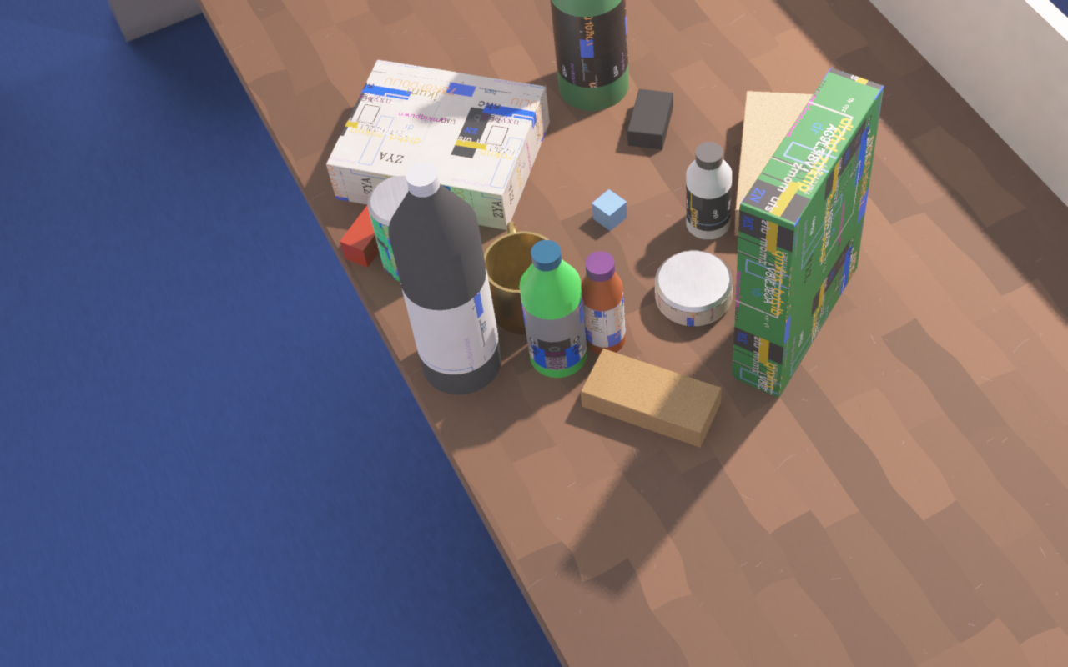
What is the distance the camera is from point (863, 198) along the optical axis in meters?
1.584

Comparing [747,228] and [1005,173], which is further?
[1005,173]

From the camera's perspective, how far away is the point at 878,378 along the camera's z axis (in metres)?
1.616

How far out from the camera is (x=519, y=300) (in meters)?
1.634

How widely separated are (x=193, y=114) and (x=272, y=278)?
502 mm

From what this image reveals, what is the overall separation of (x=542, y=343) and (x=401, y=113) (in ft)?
1.248

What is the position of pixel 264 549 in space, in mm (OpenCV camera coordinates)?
(-463, 372, 2614)

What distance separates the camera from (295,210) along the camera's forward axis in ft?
10.020

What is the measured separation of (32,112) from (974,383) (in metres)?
2.339

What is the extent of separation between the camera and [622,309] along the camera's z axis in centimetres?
161.8

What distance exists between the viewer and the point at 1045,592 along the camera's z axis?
1.460 m

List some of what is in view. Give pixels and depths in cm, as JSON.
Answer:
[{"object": "box", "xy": [651, 397], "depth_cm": 158.9}]

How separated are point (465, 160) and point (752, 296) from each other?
1.397 feet

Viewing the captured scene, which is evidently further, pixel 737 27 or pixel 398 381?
pixel 398 381

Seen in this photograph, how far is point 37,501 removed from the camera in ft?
8.885

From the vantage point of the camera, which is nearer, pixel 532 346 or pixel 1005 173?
pixel 532 346

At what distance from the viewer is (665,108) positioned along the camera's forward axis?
182.9cm

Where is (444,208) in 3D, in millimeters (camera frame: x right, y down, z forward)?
(-85, -118, 1441)
